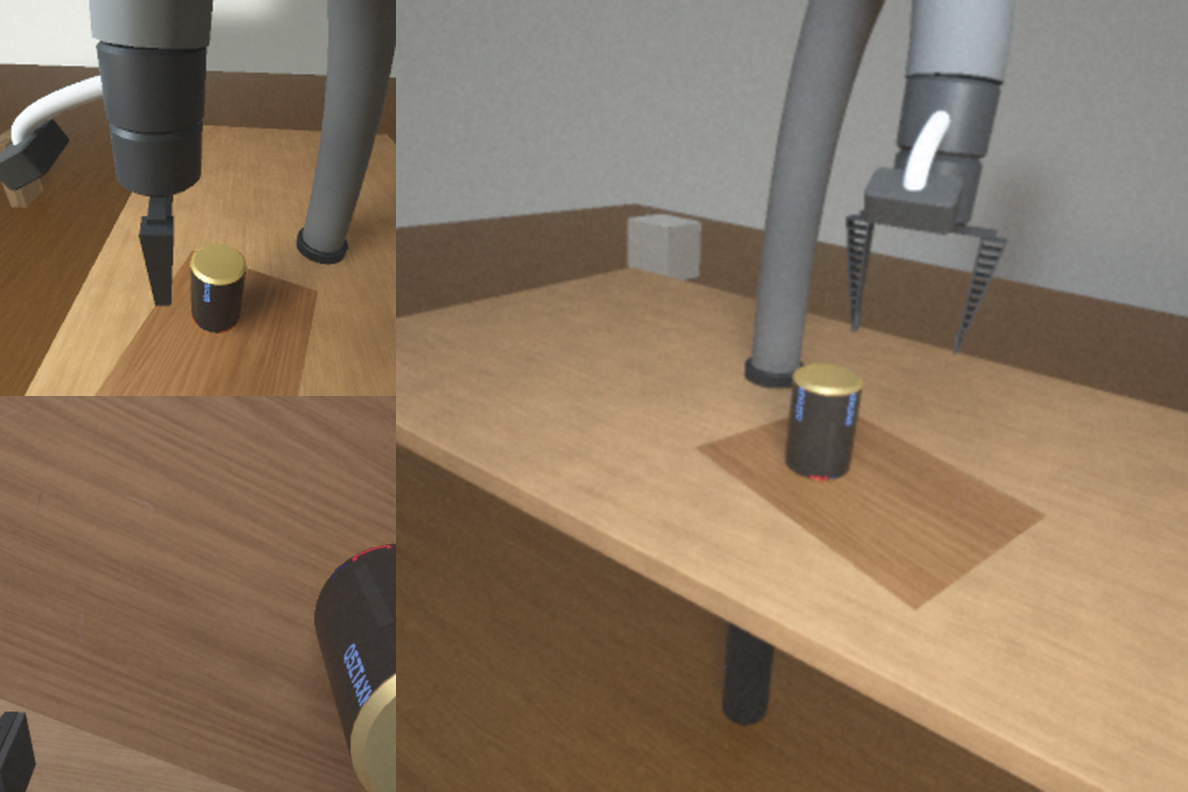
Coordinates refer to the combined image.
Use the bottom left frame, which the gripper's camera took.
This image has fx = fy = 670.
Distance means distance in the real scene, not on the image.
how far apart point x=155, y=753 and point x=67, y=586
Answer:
~11.0 cm
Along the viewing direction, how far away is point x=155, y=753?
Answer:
~37.3 cm
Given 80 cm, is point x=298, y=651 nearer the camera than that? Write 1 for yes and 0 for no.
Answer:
1
